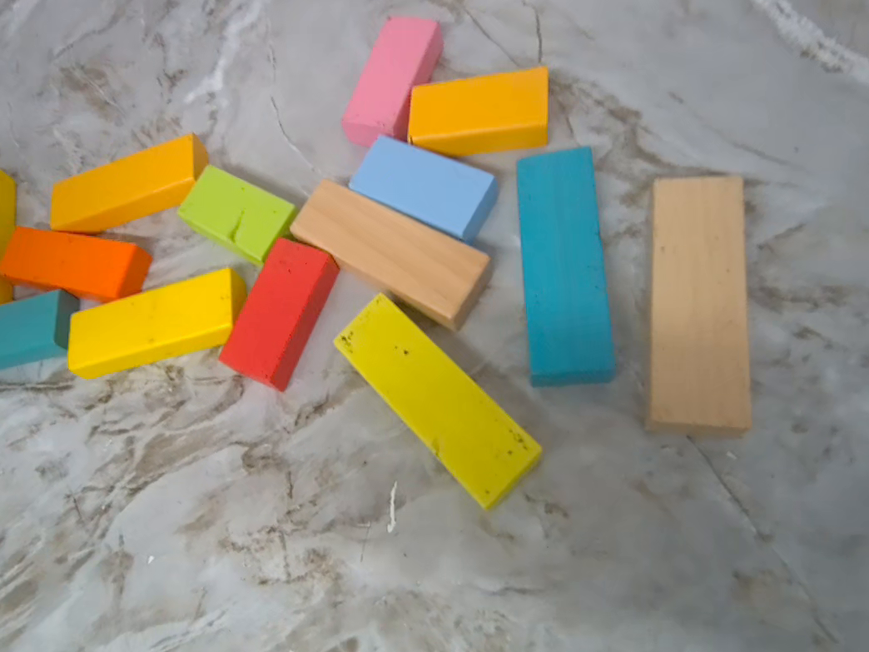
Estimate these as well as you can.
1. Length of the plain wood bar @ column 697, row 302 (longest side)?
9.0 cm
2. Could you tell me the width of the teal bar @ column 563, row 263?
2.9 cm
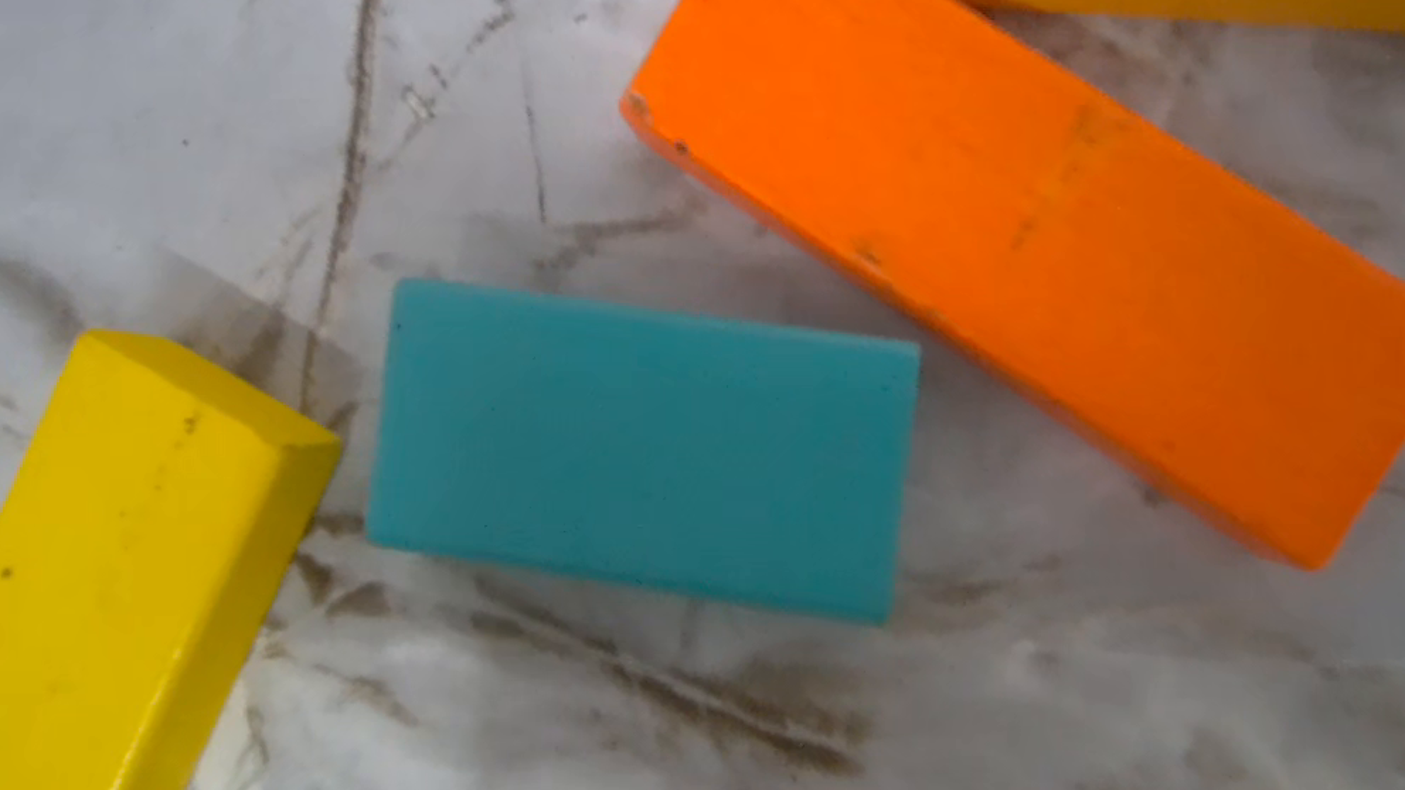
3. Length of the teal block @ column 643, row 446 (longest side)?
5.9 cm
